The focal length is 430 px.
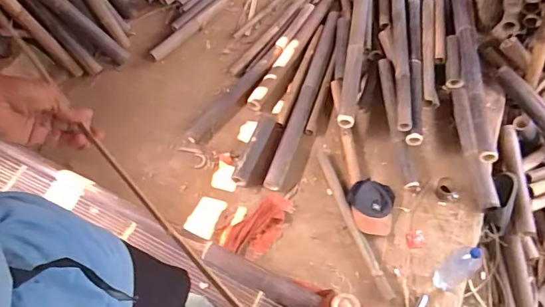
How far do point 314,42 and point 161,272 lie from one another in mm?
1573

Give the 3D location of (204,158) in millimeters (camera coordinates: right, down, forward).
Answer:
(-296, 22, 1888)

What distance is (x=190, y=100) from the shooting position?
203.6cm

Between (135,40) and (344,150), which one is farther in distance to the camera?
(135,40)

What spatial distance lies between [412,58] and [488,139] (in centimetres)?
49.6

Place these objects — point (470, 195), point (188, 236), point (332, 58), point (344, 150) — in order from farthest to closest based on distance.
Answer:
1. point (332, 58)
2. point (344, 150)
3. point (470, 195)
4. point (188, 236)

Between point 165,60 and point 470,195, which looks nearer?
point 470,195

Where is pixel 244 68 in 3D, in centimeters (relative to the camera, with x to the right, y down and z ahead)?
(-13.5, -41.5, 212.5)

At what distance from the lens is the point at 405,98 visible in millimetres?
1864

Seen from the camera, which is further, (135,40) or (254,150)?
(135,40)

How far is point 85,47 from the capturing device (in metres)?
2.037

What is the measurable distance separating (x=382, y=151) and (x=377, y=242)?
1.314ft

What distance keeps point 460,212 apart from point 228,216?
3.036ft

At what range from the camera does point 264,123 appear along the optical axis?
1.958 meters

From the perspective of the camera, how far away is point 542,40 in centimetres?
187.3

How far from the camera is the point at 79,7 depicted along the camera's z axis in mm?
1955

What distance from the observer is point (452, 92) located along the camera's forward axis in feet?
6.508

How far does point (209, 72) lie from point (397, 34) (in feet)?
3.036

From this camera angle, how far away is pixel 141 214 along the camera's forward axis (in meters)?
1.427

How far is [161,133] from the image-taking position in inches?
78.08

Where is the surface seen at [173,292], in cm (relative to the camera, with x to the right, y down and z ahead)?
(-18.5, 26.1, 81.3)

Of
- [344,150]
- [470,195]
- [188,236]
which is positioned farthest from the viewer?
[344,150]

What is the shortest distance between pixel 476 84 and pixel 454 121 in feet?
0.613
